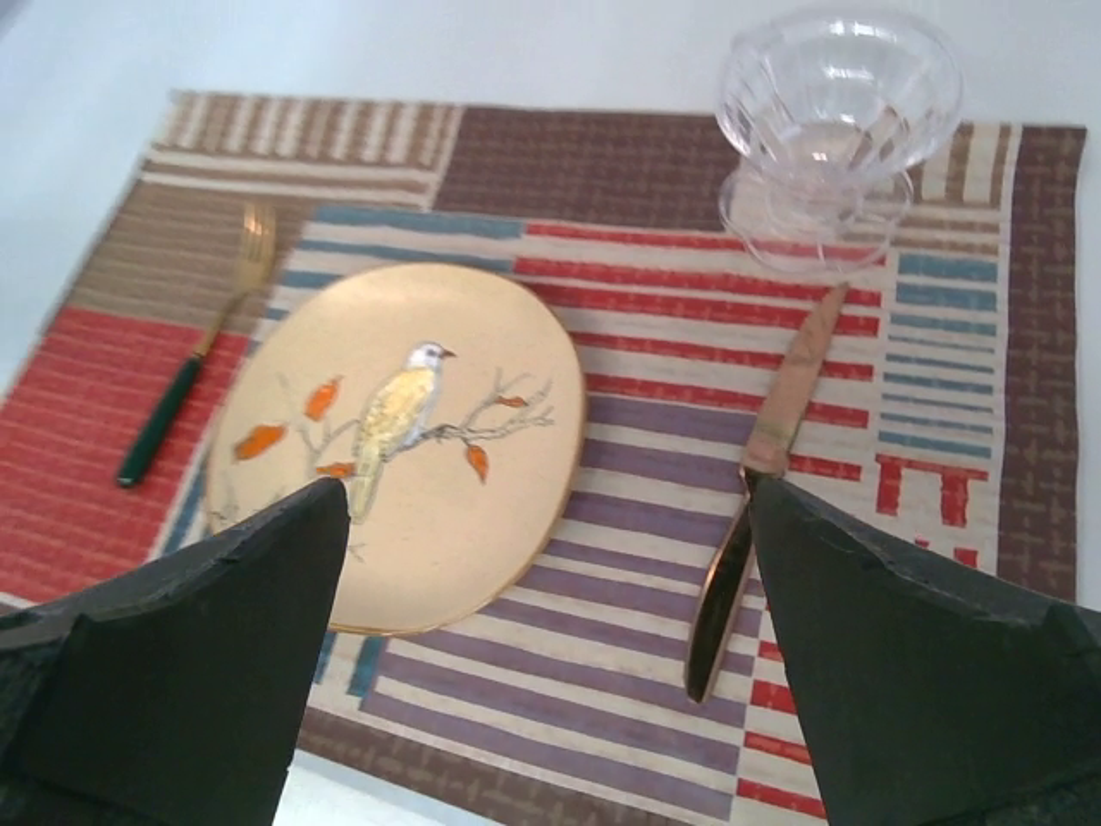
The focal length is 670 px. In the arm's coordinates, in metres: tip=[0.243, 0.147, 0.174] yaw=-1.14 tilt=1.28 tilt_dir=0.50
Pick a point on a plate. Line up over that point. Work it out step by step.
Plate: pixel (422, 382)
Spot straight below the gripper: (625, 588)
Gap right in the image ≈ -0.105 m
Gap up in the image ≈ 0.110 m
Image right, in the arm's axes = (cos(yaw), sin(yaw)) = (cos(-1.14), sin(-1.14)) = (0.418, -0.909)
Image up, in the arm's axes = (-sin(yaw), cos(yaw)) = (0.909, 0.418)
Move = gap right × image right + gap up × image up = -0.105 × (0.418, -0.909) + 0.110 × (0.909, 0.418) = (0.056, 0.141) m
New position = tip + move = (0.243, 0.147) + (0.056, 0.141) = (0.299, 0.288) m
Length of the move = √(0.056² + 0.141²) = 0.152 m
Lined up already (within 0.02 m)? 0.152 ≥ 0.02, so no
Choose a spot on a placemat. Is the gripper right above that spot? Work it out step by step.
Placemat: pixel (541, 709)
Spot straight below the gripper: (625, 588)
Gap right in the image ≈ -0.039 m
Gap up in the image ≈ -0.051 m
Image right, in the arm's axes = (cos(yaw), sin(yaw)) = (cos(-1.14), sin(-1.14)) = (0.418, -0.909)
Image up, in the arm's axes = (-sin(yaw), cos(yaw)) = (0.909, 0.418)
Move = gap right × image right + gap up × image up = -0.039 × (0.418, -0.909) + (-0.051) × (0.909, 0.418) = (-0.063, 0.014) m
New position = tip + move = (0.243, 0.147) + (-0.063, 0.014) = (0.180, 0.161) m
Length of the move = √((-0.063)² + 0.014²) = 0.065 m
Lined up (within 0.02 m)? 0.065 ≥ 0.02, so no
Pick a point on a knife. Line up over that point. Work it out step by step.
Knife: pixel (781, 412)
Spot straight below the gripper: (625, 588)
Gap right in the image ≈ 0.078 m
Gap up in the image ≈ 0.081 m
Image right, in the arm's axes = (cos(yaw), sin(yaw)) = (cos(-1.14), sin(-1.14)) = (0.418, -0.909)
Image up, in the arm's axes = (-sin(yaw), cos(yaw)) = (0.909, 0.418)
Move = gap right × image right + gap up × image up = 0.078 × (0.418, -0.909) + 0.081 × (0.909, 0.418) = (0.106, -0.037) m
New position = tip + move = (0.243, 0.147) + (0.106, -0.037) = (0.349, 0.110) m
Length of the move = √(0.106² + (-0.037)²) = 0.112 m
Lined up already (within 0.02 m)? 0.112 ≥ 0.02, so no
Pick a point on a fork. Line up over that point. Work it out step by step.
Fork: pixel (258, 231)
Spot straight below the gripper: (625, 588)
Gap right in the image ≈ -0.234 m
Gap up in the image ≈ 0.236 m
Image right, in the arm's axes = (cos(yaw), sin(yaw)) = (cos(-1.14), sin(-1.14)) = (0.418, -0.909)
Image up, in the arm's axes = (-sin(yaw), cos(yaw)) = (0.909, 0.418)
Move = gap right × image right + gap up × image up = -0.234 × (0.418, -0.909) + 0.236 × (0.909, 0.418) = (0.117, 0.311) m
New position = tip + move = (0.243, 0.147) + (0.117, 0.311) = (0.360, 0.458) m
Length of the move = √(0.117² + 0.311²) = 0.332 m
Lined up already (within 0.02 m)? 0.332 ≥ 0.02, so no
